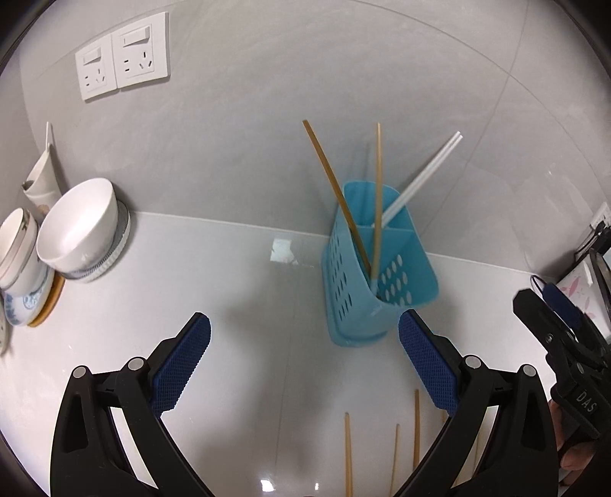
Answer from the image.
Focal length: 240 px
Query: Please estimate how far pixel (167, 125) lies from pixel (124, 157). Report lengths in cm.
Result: 10.8 centimetres
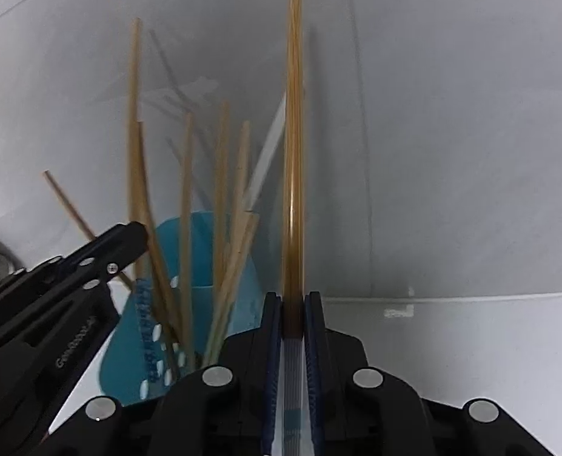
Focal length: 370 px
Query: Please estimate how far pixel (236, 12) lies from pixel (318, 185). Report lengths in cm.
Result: 13.5 centimetres
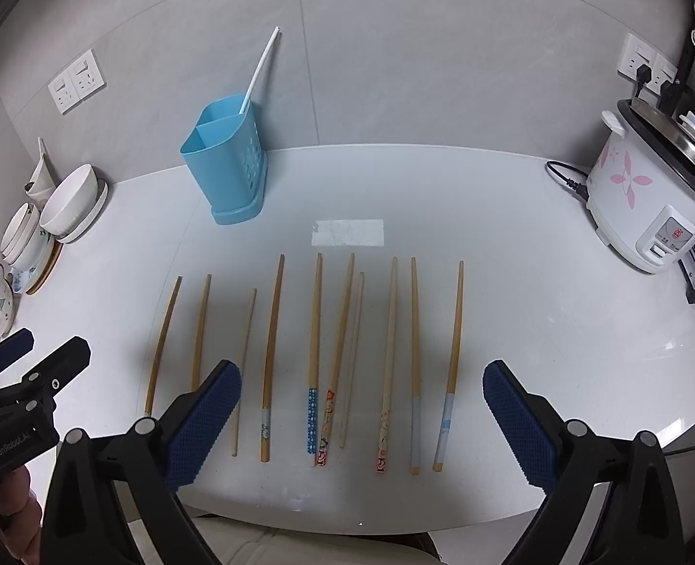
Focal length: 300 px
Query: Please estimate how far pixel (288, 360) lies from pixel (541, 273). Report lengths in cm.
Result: 33.0 centimetres
